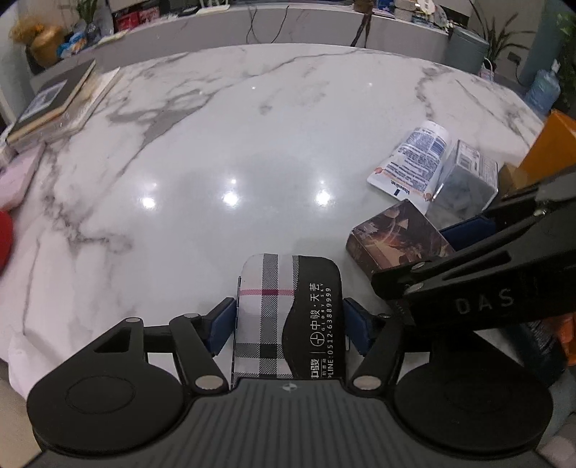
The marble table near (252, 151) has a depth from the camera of 24.4 cm.
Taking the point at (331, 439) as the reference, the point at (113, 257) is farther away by 14.2 cm.
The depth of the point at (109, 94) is 34.6 cm.
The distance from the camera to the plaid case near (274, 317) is 13.5 cm.
